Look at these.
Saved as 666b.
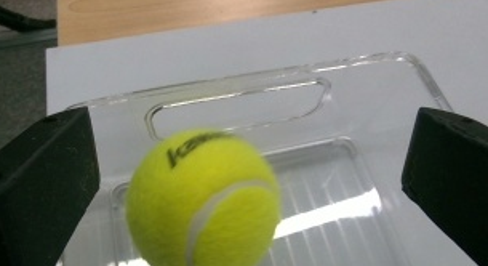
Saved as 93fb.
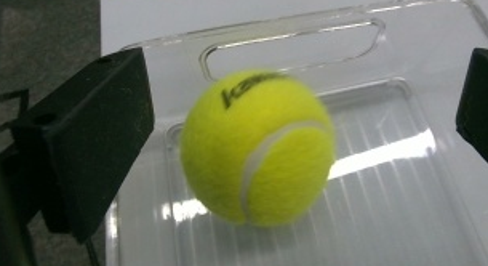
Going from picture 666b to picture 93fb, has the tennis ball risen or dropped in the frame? risen
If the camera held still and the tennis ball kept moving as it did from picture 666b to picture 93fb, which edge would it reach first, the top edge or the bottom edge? the top edge
